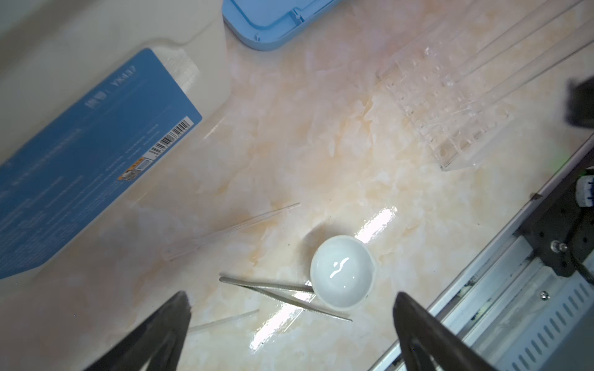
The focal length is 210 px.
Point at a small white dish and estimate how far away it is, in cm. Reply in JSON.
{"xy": [343, 264], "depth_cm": 21.7}
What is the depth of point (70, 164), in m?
0.12
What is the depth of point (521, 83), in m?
0.26
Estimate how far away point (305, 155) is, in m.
0.23
